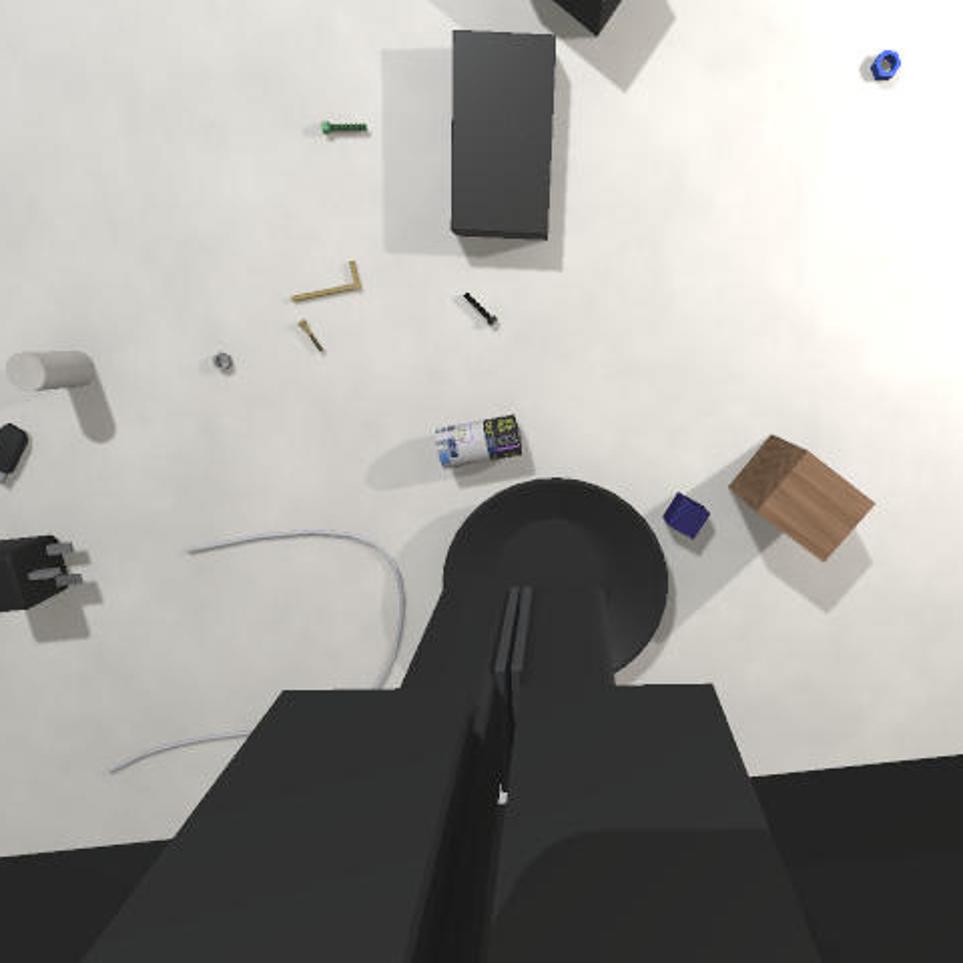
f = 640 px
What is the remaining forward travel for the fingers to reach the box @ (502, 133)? about 281 mm
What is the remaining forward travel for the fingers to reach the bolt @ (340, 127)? about 298 mm
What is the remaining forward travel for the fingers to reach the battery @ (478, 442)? about 271 mm
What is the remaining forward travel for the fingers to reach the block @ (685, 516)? about 278 mm
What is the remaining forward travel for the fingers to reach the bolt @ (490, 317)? about 294 mm
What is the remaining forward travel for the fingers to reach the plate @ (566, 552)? about 292 mm
